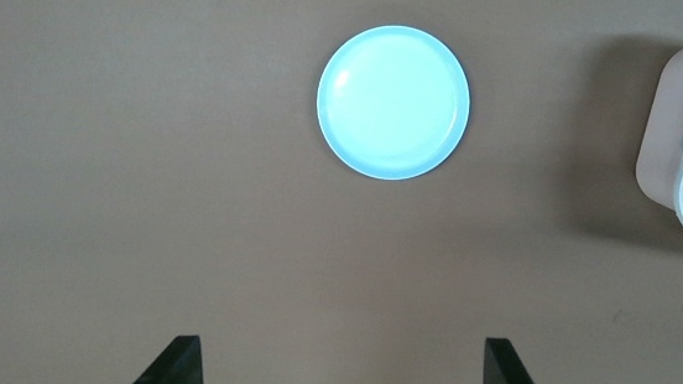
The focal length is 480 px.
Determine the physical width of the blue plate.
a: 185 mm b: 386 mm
a: 185 mm
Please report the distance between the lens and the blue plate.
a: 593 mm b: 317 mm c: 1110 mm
a: 593 mm
